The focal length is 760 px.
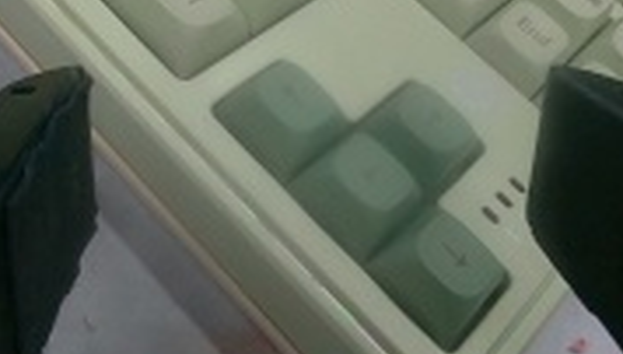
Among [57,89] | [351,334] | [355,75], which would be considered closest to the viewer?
[57,89]

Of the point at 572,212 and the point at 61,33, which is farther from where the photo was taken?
the point at 61,33

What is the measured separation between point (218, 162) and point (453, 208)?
0.04 meters

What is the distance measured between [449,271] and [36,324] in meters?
0.07

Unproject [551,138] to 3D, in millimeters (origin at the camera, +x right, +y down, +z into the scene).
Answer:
(30, -5, 98)

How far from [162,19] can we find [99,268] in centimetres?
4.6

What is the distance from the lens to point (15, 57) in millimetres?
147

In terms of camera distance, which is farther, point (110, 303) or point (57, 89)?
point (110, 303)

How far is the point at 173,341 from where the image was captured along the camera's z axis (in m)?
0.13

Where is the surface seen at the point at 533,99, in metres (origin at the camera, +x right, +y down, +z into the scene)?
(0.046, -0.016, 0.161)

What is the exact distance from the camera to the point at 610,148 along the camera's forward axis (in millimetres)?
88

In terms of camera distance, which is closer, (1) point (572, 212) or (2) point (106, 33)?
(1) point (572, 212)

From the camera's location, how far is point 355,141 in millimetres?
133

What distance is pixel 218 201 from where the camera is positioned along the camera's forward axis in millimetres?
128

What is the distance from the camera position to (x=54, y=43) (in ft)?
0.45

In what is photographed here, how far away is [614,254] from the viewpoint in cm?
8.8

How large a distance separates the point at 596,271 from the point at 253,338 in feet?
0.22

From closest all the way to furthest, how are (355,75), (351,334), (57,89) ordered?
1. (57,89)
2. (351,334)
3. (355,75)

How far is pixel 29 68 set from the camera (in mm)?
145

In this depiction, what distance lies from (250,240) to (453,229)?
0.112ft

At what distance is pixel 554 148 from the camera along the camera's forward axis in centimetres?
9.8

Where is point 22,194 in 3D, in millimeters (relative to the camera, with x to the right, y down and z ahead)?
(-29, 2, 75)
